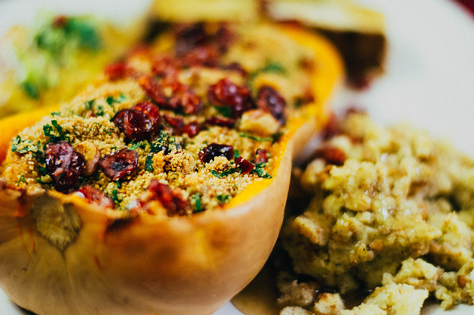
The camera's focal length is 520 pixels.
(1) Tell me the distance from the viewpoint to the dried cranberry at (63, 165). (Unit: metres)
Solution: The camera is 0.15 metres from the dried cranberry at (63, 165).
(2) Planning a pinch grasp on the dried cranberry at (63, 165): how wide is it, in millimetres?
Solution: Something like 12 millimetres.
